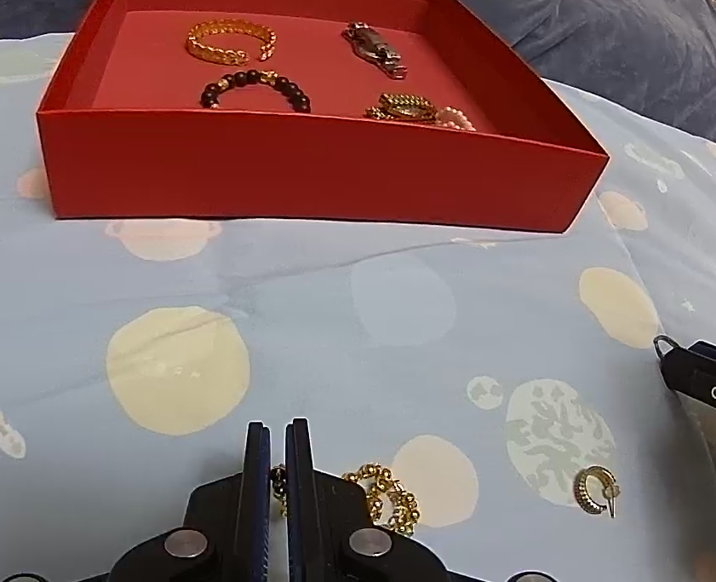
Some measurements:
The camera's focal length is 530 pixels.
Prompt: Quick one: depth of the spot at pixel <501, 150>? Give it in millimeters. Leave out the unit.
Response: 206

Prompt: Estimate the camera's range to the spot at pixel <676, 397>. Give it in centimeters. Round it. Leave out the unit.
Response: 21

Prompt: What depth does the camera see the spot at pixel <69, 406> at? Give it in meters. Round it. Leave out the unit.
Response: 0.14

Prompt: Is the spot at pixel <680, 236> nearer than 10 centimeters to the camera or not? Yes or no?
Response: No

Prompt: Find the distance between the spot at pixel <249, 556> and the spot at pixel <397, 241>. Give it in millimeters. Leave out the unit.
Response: 160

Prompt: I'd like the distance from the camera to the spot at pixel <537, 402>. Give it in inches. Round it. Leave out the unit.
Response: 7

